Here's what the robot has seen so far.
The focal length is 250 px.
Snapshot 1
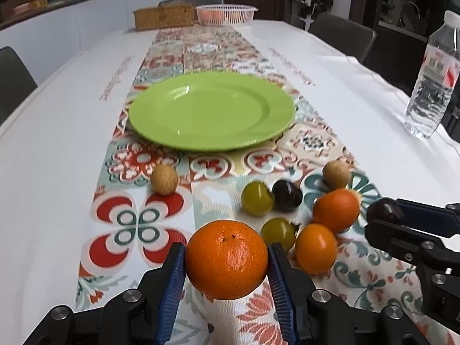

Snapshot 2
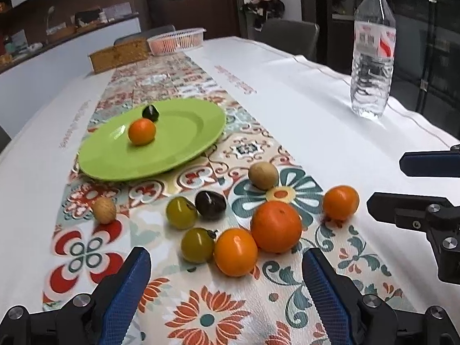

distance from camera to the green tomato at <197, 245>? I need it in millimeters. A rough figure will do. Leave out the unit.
180
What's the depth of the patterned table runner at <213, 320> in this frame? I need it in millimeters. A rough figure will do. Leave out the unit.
154
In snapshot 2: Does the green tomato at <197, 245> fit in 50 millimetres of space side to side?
Yes.
